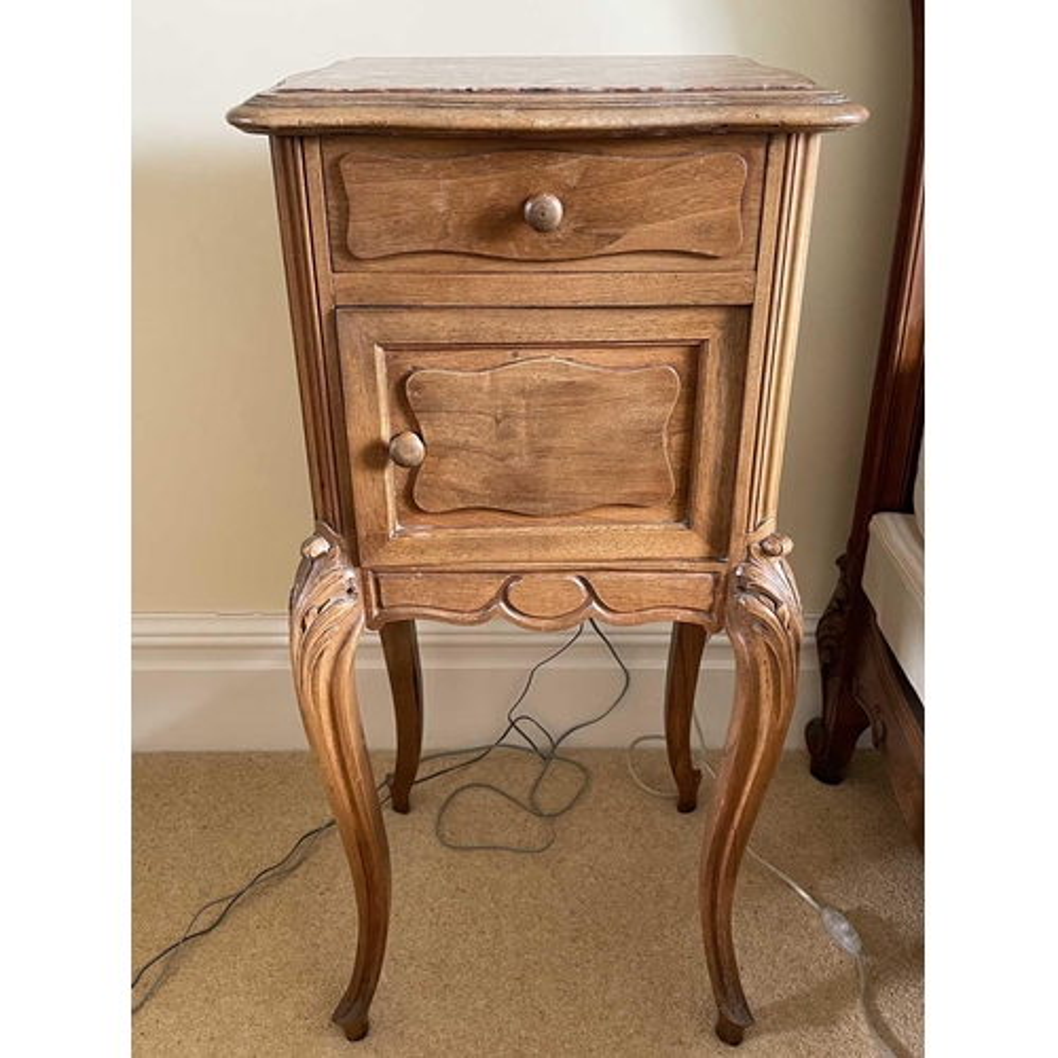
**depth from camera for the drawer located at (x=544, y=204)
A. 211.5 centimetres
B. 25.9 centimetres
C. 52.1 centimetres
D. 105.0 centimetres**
D

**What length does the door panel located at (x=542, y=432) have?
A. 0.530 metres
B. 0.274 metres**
B

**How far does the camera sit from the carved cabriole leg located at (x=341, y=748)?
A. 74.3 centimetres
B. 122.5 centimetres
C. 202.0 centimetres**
B

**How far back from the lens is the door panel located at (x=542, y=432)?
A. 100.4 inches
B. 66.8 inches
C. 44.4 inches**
C

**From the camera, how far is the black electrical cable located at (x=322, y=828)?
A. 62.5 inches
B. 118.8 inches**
A

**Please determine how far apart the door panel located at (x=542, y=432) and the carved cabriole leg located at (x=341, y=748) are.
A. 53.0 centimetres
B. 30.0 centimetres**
B

